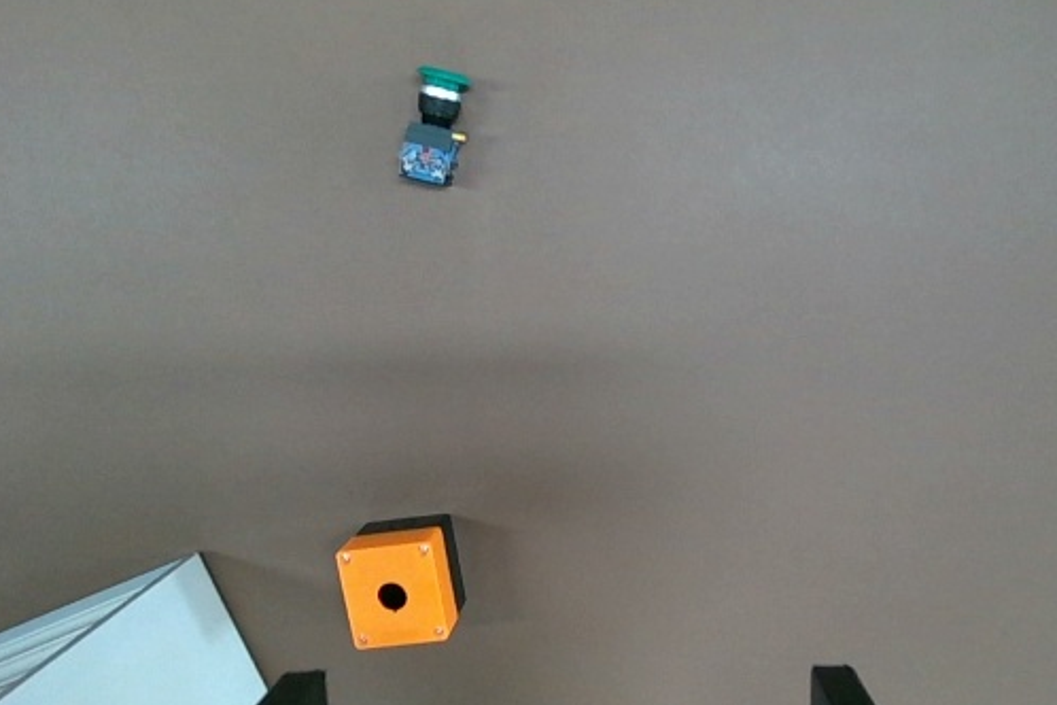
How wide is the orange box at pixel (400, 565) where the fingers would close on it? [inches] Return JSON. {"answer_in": 3.4}
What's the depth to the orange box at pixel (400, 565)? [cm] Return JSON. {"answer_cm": 60.0}
